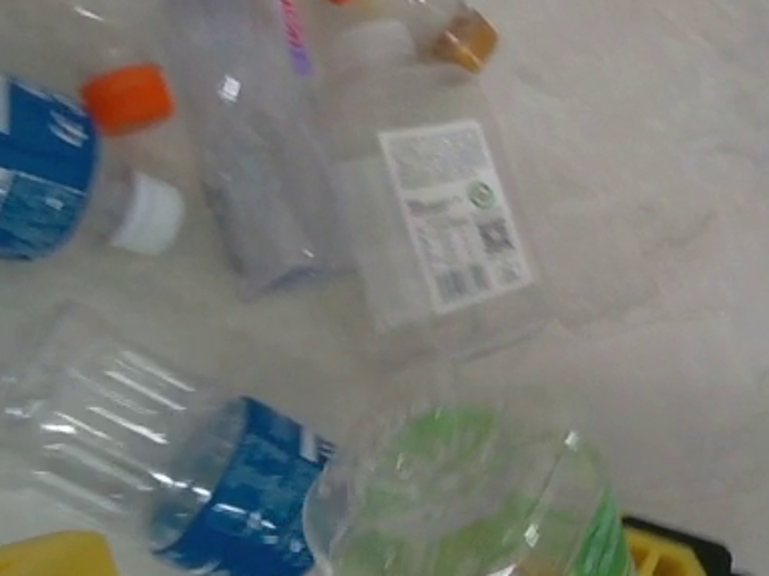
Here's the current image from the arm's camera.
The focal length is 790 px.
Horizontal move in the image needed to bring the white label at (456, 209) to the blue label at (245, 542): left.
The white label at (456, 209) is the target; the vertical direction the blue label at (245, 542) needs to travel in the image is up.
